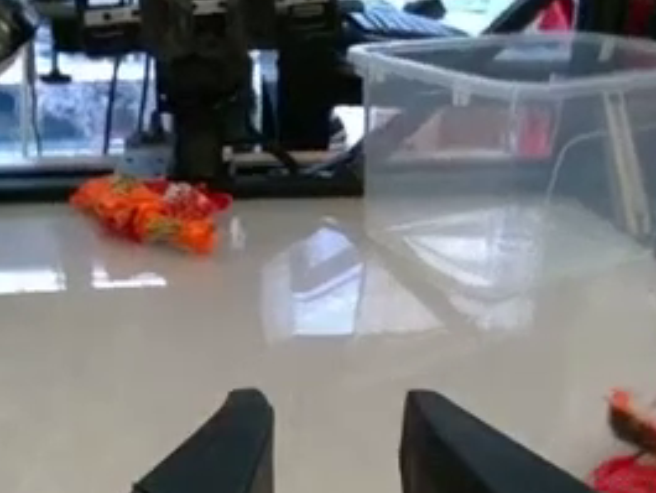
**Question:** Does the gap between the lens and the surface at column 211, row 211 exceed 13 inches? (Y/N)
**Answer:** Y.

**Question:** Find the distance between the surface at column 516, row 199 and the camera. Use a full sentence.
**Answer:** In this image, the depth of the surface at column 516, row 199 is roughly 22.0 inches.

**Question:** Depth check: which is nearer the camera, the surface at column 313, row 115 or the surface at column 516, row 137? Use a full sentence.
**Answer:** For the surface at column 313, row 115 versus the surface at column 516, row 137, closer to the camera is the surface at column 516, row 137.

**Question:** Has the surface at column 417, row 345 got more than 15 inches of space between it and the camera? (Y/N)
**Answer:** Y.

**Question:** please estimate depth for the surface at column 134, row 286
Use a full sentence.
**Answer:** From the lens, the surface at column 134, row 286 is about 22.0 inches away.

